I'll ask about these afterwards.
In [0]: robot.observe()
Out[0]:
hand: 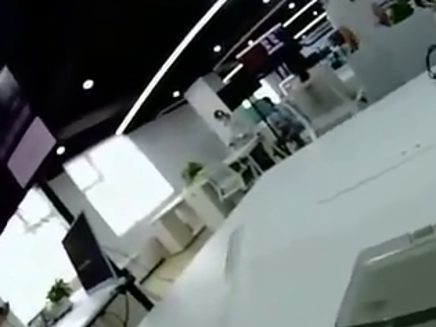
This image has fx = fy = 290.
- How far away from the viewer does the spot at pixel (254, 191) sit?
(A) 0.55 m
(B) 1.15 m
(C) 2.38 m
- B
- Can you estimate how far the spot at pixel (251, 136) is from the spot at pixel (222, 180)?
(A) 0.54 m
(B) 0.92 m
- B
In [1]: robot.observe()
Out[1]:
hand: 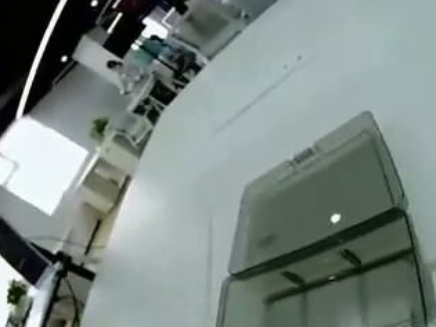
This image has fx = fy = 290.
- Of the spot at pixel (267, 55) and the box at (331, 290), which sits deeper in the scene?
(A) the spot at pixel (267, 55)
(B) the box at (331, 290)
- A
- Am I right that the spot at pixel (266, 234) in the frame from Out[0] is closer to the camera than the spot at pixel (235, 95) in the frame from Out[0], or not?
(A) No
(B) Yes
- B
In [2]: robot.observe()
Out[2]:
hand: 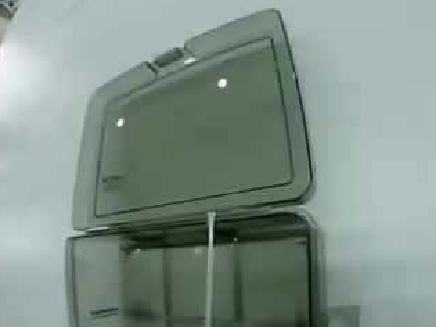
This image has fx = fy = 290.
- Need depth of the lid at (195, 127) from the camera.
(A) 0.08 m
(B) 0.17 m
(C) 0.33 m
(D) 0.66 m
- B
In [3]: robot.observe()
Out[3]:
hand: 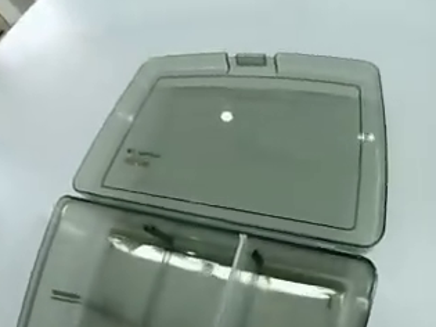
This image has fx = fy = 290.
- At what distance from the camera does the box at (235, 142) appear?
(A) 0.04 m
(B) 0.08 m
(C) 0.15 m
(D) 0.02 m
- C
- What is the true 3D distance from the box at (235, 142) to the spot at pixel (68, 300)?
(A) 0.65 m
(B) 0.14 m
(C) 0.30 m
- B
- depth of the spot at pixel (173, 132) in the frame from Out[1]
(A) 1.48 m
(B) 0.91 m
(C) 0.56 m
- B
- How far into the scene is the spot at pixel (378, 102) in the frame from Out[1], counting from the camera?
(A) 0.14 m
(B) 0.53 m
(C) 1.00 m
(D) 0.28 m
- D
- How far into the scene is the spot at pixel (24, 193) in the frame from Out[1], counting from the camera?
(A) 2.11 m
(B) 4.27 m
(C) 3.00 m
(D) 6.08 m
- B
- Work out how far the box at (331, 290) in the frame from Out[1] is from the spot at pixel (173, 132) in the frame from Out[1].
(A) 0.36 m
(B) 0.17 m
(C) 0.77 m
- C
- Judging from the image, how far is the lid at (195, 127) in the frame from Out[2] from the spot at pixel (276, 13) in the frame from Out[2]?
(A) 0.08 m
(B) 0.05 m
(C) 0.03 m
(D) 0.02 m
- A
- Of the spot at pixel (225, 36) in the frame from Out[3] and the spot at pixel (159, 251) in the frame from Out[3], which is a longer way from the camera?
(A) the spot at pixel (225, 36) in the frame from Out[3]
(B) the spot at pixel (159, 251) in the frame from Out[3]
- A
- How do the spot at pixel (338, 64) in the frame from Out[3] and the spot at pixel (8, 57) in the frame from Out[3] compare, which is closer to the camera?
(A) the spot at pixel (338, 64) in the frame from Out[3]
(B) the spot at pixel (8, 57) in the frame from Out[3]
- A
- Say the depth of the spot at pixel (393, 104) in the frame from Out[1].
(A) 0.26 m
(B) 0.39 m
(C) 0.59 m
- A
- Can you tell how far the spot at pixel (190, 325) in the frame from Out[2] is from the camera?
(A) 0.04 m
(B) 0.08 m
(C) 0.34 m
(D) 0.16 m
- D
